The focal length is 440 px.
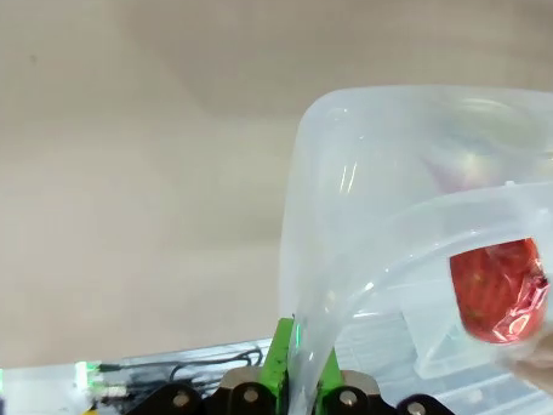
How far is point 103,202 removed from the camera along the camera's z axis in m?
0.31

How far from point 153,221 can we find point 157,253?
0.114 feet

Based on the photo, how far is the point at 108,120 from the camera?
269 mm

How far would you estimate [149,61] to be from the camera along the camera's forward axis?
0.25 meters

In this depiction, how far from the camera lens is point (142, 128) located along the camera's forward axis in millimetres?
279

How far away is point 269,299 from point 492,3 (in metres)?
0.34

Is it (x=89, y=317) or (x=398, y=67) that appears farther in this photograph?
(x=89, y=317)

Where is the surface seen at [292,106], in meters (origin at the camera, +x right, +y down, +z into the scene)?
(0.011, -0.069, 0.296)

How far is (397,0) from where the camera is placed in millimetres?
260

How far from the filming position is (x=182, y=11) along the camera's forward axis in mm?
236

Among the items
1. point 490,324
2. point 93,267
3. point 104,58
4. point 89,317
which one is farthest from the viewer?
point 89,317

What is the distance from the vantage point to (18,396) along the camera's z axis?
480 millimetres

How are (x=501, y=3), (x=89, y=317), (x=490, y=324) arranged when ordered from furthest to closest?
(x=89, y=317), (x=501, y=3), (x=490, y=324)

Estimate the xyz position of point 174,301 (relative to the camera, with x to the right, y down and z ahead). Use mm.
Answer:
(-97, 88, 400)

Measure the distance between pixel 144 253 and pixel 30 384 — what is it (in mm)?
334

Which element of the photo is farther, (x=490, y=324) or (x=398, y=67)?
(x=398, y=67)

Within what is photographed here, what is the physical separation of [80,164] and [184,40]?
112 millimetres

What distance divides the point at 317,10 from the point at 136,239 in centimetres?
21.9

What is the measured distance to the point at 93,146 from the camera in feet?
0.91

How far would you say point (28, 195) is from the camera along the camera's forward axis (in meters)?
0.29

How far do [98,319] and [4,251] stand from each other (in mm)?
121

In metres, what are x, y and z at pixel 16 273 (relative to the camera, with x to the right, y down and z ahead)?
(-0.223, 0.053, 0.329)

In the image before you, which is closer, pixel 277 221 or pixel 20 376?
pixel 277 221
